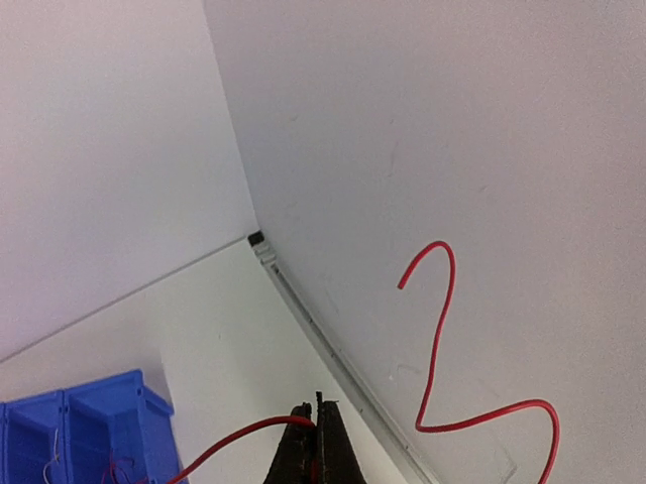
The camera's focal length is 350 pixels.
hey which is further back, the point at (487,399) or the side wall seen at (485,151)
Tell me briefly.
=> The farther one is the point at (487,399).
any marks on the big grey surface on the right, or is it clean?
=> faint scuffs and scratches
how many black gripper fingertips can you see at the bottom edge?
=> two
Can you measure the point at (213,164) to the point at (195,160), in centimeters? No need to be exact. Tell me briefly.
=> My estimate is 4 centimeters.
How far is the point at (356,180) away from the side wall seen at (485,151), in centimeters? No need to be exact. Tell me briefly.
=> That's roughly 14 centimeters.
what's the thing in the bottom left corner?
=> blue open-top bins
